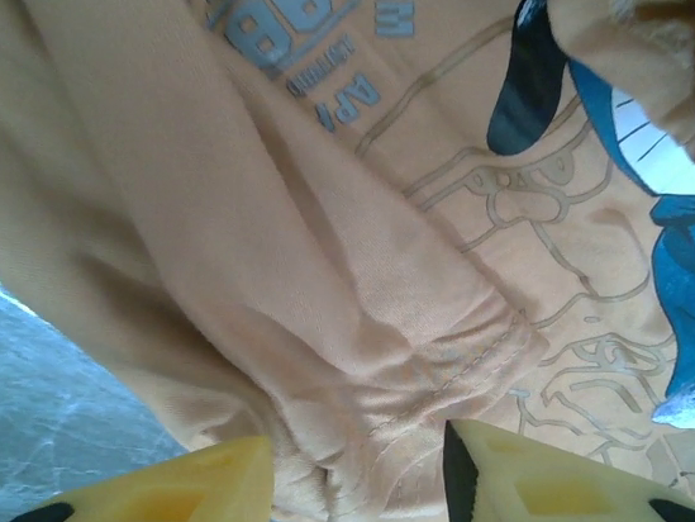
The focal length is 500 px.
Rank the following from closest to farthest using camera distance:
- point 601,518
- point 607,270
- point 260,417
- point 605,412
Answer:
1. point 601,518
2. point 260,417
3. point 607,270
4. point 605,412

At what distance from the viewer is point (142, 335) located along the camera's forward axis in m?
0.109

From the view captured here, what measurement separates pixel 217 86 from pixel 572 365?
0.146 m

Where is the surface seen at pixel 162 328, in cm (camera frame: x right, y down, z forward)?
(-4.1, 1.5, 11.1)

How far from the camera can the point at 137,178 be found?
88 millimetres

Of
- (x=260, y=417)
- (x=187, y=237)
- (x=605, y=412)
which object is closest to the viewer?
(x=187, y=237)

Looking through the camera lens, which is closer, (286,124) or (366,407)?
(286,124)

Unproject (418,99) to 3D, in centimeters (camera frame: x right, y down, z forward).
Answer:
(1.5, -3.4, 10.4)

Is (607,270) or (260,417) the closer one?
(260,417)

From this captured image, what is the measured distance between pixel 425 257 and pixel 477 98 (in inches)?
1.52

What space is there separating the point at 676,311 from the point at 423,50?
132mm

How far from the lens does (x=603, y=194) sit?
13.3 cm

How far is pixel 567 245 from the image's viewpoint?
14.0cm

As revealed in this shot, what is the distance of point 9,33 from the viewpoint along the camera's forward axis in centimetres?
7.7

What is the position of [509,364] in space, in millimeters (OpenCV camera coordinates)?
(49, 31, 151)

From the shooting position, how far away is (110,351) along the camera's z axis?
0.107m

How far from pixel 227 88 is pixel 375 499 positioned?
0.137 metres

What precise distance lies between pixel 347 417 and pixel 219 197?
0.074 meters

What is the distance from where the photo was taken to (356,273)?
0.118m

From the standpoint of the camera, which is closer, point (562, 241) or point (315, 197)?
point (315, 197)

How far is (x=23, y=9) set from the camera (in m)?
0.076

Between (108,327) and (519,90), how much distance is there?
0.103 meters

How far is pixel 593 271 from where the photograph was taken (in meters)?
0.148
